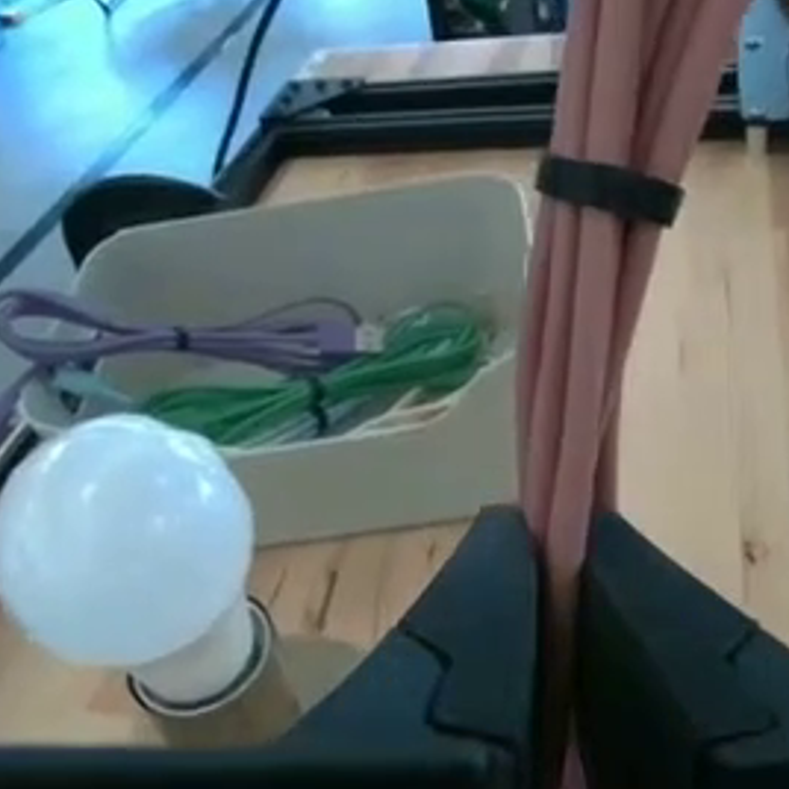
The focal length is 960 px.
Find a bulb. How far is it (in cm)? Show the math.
Position in the image: (122, 537)
Edge pixels: (12, 614), (230, 468)
Span in the image = √((230 − 12)² + (614 − 468)²) = 262 px
Physical span ≈ 5.5 cm
Distance = focal length × physical span ÷ span in the image = 960 × 5.5 ÷ 262 = 20.2 cm
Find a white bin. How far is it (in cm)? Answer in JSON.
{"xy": [398, 457], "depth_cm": 34.1}
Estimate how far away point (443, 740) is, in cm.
5.9
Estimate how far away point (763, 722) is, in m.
0.061
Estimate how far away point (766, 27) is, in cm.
60.0
